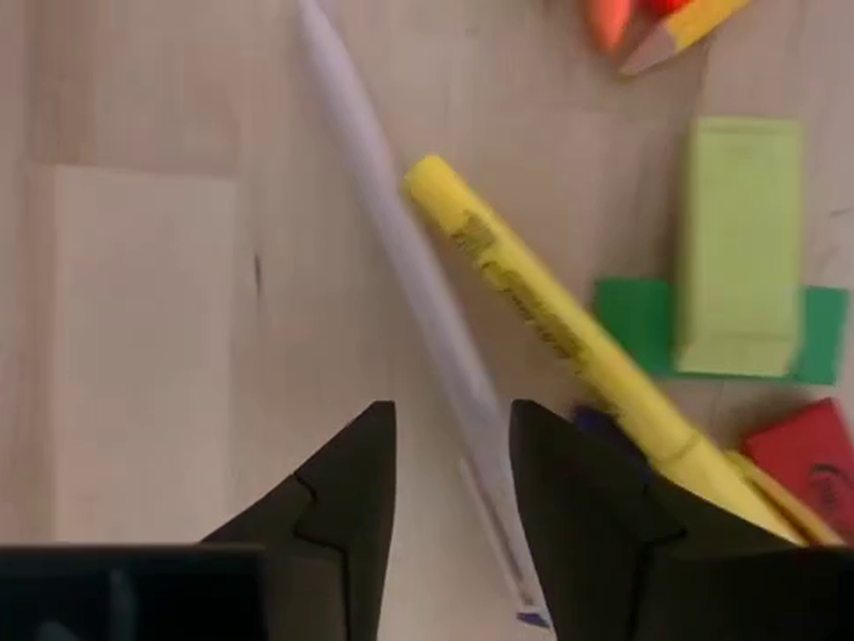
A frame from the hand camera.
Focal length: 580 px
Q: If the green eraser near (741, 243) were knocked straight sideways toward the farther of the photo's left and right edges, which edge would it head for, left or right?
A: left
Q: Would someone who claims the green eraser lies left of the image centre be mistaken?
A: yes
